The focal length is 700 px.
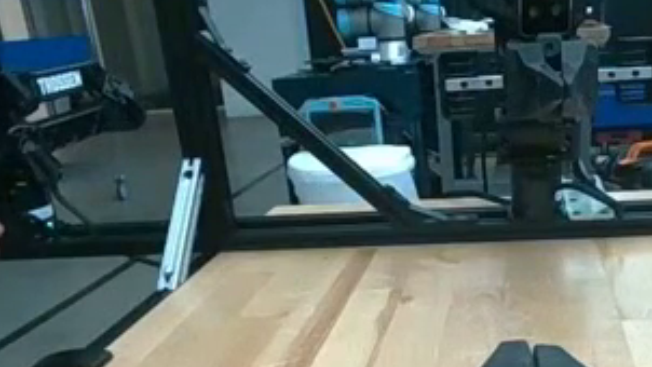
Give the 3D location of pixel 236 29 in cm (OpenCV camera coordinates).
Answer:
(-61.0, -110.6, 544.2)

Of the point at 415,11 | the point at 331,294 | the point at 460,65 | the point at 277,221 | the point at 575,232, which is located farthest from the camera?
the point at 415,11

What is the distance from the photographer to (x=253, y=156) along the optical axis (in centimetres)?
493.6

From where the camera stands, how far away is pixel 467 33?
282.1cm

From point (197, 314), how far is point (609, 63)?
43.1 centimetres

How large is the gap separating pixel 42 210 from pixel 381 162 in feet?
5.371

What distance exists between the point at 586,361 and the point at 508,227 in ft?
0.934

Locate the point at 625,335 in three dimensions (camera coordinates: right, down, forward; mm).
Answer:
(222, 113, 485)

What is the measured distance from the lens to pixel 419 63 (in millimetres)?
2811

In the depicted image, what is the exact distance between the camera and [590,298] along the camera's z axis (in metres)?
0.558

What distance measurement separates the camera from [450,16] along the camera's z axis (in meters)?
3.486

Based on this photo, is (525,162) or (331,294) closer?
(331,294)

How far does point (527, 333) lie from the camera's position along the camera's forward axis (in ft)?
1.684

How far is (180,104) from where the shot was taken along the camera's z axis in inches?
31.12

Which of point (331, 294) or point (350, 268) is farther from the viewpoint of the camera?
point (350, 268)

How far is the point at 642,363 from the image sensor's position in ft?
1.452

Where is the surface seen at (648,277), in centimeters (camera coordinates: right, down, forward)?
(29.0, 8.3, 58.5)

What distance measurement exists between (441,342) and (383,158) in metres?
1.958

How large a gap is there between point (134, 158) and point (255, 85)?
4.048 meters

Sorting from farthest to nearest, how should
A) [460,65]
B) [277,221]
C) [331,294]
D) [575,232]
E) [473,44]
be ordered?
[473,44] → [277,221] → [575,232] → [331,294] → [460,65]

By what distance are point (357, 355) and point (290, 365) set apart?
5.0cm

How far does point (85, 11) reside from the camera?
4325 mm

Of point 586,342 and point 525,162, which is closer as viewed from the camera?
point 586,342
